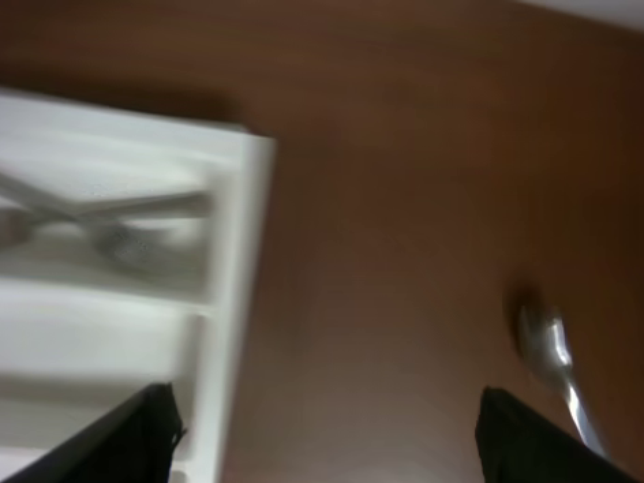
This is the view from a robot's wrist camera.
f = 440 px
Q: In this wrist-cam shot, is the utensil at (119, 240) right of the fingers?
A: no
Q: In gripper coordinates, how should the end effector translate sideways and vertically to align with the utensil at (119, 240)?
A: left by 14.9 centimeters and down by 5.9 centimeters
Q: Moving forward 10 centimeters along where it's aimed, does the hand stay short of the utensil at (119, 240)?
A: yes
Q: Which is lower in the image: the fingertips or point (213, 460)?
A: point (213, 460)
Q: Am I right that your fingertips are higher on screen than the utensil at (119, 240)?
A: no
